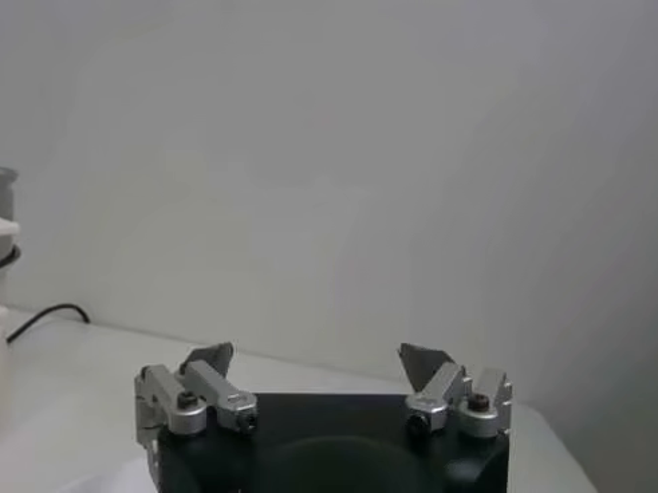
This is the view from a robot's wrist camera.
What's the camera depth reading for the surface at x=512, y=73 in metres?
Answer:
0.512
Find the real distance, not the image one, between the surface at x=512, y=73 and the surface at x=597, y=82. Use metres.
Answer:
0.089
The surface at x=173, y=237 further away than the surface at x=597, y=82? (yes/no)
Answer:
yes
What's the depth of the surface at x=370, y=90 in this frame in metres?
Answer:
0.533
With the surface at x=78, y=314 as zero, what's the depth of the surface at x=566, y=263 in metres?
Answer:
-0.084
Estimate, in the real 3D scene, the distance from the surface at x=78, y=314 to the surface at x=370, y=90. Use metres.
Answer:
0.515
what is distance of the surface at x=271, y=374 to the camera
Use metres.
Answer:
0.548
